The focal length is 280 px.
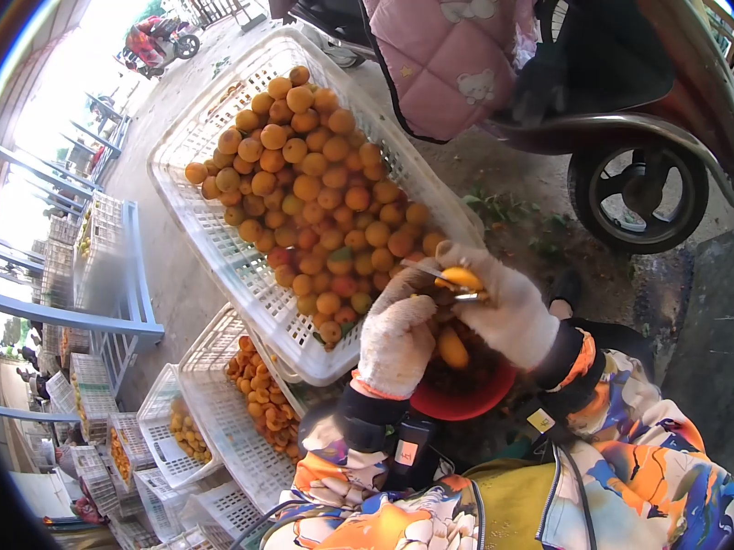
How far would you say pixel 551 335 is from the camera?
0.219 m

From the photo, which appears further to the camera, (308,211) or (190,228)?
(308,211)

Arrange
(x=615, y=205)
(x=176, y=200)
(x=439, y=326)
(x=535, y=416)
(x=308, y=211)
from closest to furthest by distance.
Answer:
(x=535, y=416) < (x=439, y=326) < (x=176, y=200) < (x=308, y=211) < (x=615, y=205)

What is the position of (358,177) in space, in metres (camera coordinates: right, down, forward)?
(-0.018, -0.194, 0.539)

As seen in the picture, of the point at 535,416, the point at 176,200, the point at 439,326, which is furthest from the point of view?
the point at 176,200

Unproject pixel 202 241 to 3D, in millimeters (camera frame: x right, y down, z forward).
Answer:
(-282, -55, 418)

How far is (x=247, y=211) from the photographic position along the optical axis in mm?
550

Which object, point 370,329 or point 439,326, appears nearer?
point 370,329

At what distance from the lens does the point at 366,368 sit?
0.264 metres

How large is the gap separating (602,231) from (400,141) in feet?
2.254

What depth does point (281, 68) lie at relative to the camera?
428mm

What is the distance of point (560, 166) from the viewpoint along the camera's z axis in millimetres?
713

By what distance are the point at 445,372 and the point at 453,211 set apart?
0.455 m

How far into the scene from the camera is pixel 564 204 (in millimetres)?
682

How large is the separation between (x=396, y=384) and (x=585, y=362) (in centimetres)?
18.9

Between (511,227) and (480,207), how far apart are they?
0.112 metres

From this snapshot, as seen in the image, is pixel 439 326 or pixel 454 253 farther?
pixel 439 326

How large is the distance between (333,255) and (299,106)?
297 millimetres

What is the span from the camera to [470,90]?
38.0cm

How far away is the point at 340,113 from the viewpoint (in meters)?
0.433

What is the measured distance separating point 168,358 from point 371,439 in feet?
4.482

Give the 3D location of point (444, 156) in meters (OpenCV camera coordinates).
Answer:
(0.253, -0.396, 0.854)

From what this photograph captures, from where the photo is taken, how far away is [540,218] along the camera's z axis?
69.4cm
